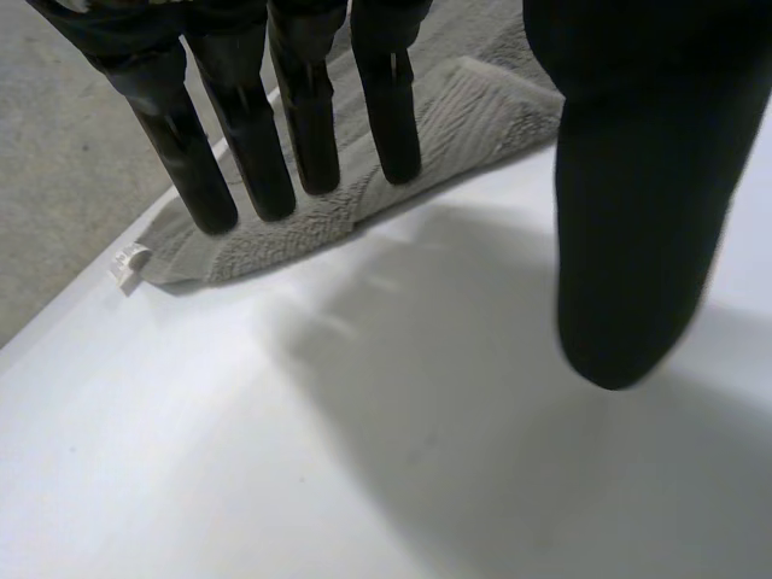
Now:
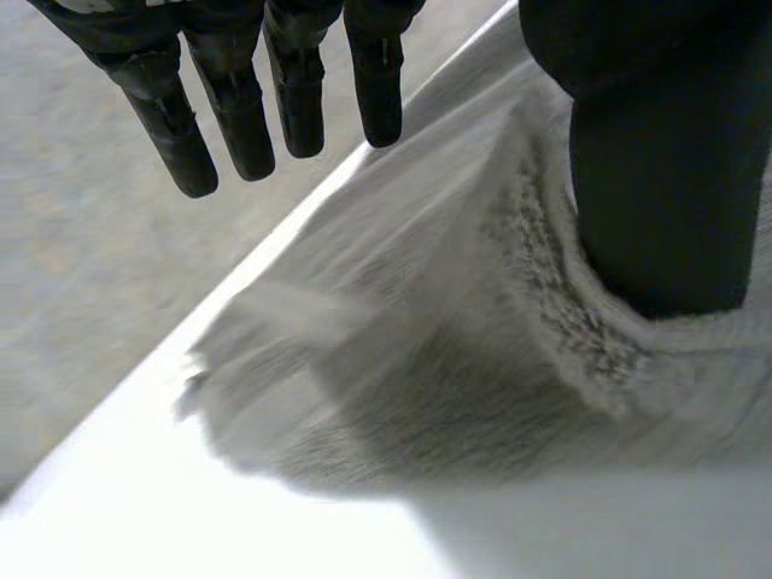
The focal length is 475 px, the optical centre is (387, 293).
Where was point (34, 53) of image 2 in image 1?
[60, 57]
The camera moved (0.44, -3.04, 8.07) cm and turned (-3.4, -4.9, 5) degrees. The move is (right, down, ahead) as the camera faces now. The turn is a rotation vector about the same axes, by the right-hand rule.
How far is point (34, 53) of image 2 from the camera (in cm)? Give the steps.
Match in image 1: (60, 57)
Lens distortion: small
With the camera's turn undone = (60, 57) rotated by (3.4, 4.9, -5) degrees = (89, 62)
Disparity in x = 89 - 34 = 55 px
Pixels from centre = 89 - 387 = -298 px
Depth = (focal length * move right - pixels from centre * move ahead) / disparity = (475 * 0.44 - (-298) * 8.07) / 55 = (209 - (-2404.86)) / 55 = 2613.86 / 55 = 47.5 cm
